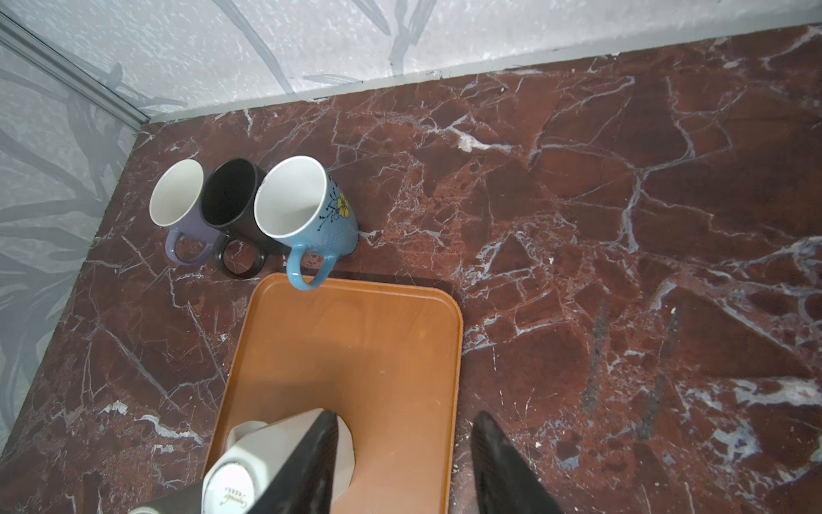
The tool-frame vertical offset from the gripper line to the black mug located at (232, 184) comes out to 0.5 centimeters up.
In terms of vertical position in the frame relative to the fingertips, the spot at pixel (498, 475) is further down.
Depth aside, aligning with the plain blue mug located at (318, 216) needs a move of 7.2 centimeters to the left and 0.0 centimeters up.
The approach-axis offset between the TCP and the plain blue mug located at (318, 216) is 19.3 centimeters.
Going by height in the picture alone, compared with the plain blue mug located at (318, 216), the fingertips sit lower.
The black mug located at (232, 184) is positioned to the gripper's left.
